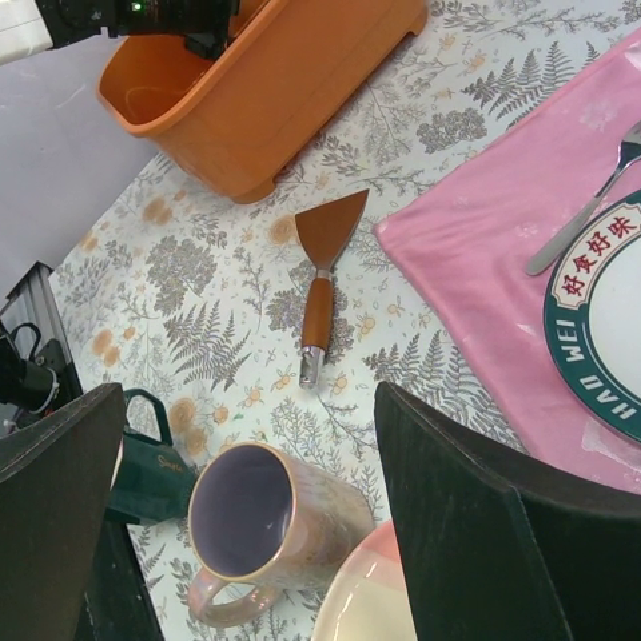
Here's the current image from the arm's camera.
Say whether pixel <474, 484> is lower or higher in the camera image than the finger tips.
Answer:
Lower.
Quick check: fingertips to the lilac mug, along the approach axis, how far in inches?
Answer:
2.4 inches.
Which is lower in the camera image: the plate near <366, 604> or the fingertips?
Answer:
The plate near <366, 604>.
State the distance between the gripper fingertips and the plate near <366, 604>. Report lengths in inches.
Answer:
8.9 inches.
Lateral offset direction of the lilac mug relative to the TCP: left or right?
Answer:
Right.
